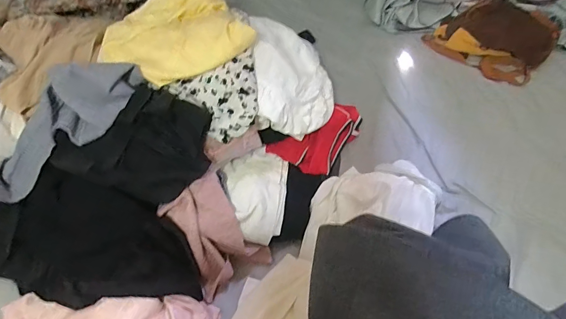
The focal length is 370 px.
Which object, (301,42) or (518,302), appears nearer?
(518,302)

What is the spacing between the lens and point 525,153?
92.2cm

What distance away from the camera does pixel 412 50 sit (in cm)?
106.7

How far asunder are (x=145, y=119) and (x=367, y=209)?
0.506m

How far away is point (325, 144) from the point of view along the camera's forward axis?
901 millimetres

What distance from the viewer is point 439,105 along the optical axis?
979mm

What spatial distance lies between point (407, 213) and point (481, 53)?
22.17 inches

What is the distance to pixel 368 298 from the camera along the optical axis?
1.290 ft

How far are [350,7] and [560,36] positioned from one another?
1.963 feet

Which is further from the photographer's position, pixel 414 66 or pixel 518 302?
pixel 414 66

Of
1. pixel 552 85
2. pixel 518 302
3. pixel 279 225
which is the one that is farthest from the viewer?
pixel 552 85

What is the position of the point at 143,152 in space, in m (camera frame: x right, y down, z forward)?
(-0.262, -0.012, 0.692)

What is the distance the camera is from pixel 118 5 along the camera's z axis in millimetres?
864

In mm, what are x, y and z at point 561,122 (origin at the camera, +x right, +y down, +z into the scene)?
(731, -98, 945)

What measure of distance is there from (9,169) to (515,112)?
1164mm

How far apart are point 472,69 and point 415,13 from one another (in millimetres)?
235

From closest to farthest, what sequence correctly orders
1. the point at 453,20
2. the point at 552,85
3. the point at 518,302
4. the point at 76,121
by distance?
the point at 518,302, the point at 76,121, the point at 552,85, the point at 453,20

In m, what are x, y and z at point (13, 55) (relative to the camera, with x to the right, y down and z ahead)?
(-0.540, -0.209, 0.742)

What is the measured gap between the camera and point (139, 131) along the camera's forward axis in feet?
2.277

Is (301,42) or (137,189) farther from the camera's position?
(301,42)

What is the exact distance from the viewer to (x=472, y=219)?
602mm

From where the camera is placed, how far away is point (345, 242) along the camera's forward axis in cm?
43.8

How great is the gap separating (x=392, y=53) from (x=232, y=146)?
23.40 inches
